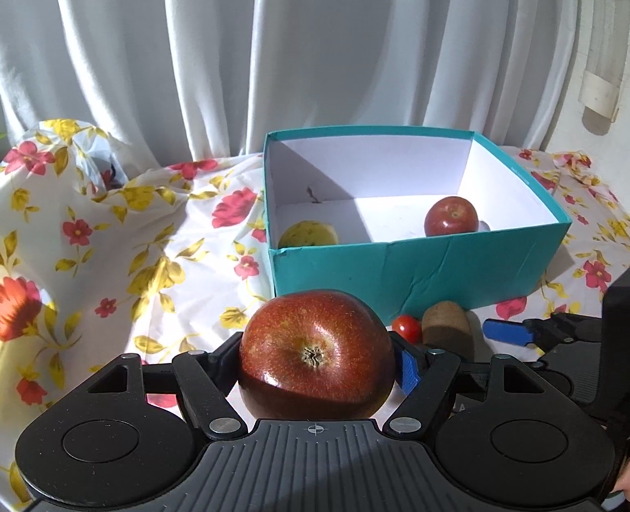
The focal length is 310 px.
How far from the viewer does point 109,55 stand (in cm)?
31.1

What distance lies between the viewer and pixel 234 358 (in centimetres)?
10.9

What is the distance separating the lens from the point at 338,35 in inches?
15.63

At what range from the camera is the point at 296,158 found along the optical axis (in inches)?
14.41

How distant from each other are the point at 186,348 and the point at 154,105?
409 mm

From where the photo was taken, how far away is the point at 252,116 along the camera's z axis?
45.0 cm

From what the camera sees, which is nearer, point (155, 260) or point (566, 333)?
point (566, 333)

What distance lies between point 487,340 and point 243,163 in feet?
1.434

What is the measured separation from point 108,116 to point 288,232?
370 mm

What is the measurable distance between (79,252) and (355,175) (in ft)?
1.251

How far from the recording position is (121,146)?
415mm

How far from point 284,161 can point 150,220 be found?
206 millimetres

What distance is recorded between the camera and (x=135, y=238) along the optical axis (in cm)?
37.2

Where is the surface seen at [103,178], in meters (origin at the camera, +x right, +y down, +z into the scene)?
(-0.386, -0.145, 0.450)

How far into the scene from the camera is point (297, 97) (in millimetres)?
457

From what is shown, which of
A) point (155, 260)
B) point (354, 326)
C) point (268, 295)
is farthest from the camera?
point (155, 260)

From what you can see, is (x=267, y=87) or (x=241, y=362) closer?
(x=241, y=362)

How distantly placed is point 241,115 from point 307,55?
5.82 inches

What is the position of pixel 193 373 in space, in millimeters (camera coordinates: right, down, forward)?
(-36, 35, 81)

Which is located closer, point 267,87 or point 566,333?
point 566,333

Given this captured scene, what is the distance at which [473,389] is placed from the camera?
0.262 feet

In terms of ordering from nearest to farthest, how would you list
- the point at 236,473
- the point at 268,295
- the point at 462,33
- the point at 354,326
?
the point at 236,473 → the point at 354,326 → the point at 268,295 → the point at 462,33

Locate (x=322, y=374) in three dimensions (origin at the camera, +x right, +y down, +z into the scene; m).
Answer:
(0.003, 0.040, 0.099)
